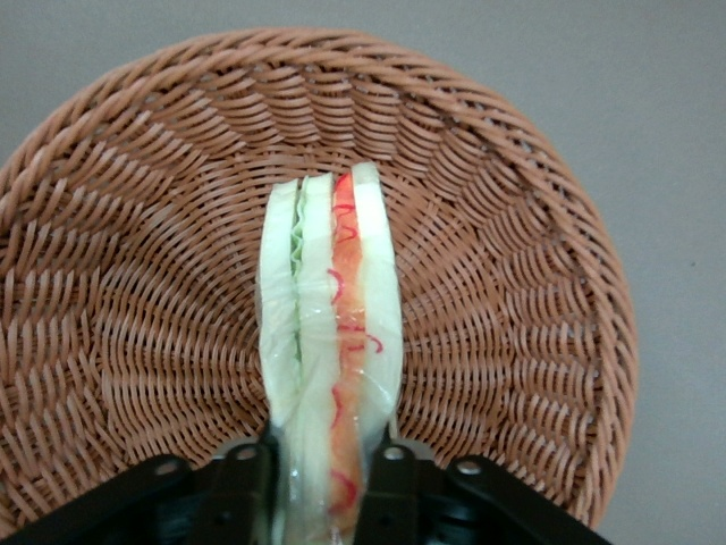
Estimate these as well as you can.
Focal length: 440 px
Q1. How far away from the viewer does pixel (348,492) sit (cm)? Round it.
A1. Pixel (348,492) appears at a camera distance of 13 centimetres.

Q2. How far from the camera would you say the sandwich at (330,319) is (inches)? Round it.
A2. The depth of the sandwich at (330,319) is 6 inches.

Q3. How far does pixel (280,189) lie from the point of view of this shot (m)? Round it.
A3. The camera is separated from pixel (280,189) by 0.17 metres.

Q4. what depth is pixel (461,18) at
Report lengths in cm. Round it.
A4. The depth of pixel (461,18) is 23 centimetres.

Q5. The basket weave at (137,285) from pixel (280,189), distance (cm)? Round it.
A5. A string stretched from the basket weave at (137,285) to pixel (280,189) would measure 11 centimetres.

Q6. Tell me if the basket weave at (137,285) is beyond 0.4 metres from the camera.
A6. no

